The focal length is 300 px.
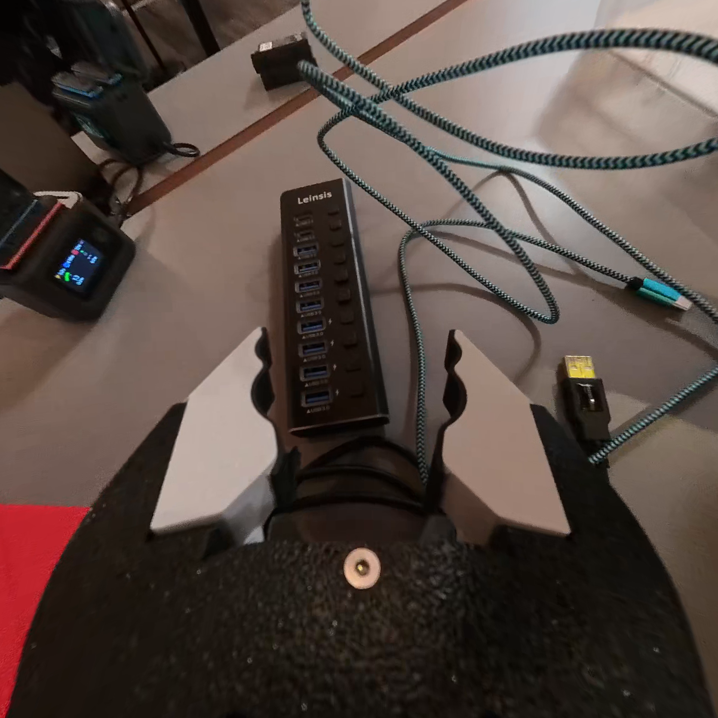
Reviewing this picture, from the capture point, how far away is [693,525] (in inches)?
4.99

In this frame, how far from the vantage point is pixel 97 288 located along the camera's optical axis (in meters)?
0.214

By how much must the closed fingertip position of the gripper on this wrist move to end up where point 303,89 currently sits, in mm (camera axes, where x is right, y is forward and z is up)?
(-55, 144, 250)

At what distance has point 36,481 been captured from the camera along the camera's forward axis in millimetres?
179

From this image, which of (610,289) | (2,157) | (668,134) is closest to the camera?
(610,289)

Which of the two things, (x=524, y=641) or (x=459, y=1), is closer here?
(x=524, y=641)

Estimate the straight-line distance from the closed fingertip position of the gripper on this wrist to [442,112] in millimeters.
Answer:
227

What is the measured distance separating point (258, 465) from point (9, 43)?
181.9 centimetres

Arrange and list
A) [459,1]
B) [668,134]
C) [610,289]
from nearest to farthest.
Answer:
[610,289] → [668,134] → [459,1]

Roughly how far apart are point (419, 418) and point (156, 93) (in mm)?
455

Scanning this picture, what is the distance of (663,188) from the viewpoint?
0.627 feet

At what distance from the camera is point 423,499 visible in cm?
14.3

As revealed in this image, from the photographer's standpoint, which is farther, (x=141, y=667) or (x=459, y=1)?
(x=459, y=1)

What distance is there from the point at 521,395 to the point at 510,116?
260mm

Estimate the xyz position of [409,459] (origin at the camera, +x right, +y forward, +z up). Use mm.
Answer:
(25, 150, -50)

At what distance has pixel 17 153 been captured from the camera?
27.1 cm

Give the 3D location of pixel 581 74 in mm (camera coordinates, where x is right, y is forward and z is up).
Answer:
(180, 244, 230)

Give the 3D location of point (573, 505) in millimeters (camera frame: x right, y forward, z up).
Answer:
(45, 63, -31)

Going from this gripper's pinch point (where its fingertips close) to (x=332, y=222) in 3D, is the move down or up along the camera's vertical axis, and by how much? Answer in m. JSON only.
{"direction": "up", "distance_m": 0.071}

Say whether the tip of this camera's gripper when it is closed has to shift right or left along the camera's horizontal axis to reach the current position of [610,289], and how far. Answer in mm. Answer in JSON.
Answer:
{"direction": "right", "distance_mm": 144}

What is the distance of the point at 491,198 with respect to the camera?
0.210 meters

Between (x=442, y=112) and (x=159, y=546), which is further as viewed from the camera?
(x=442, y=112)

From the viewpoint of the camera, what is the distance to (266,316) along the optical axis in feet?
0.659

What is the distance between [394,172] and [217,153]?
0.171 meters

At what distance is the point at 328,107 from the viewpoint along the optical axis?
0.916ft

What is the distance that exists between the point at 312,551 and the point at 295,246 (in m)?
0.174

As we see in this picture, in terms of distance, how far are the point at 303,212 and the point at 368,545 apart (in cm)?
19.8
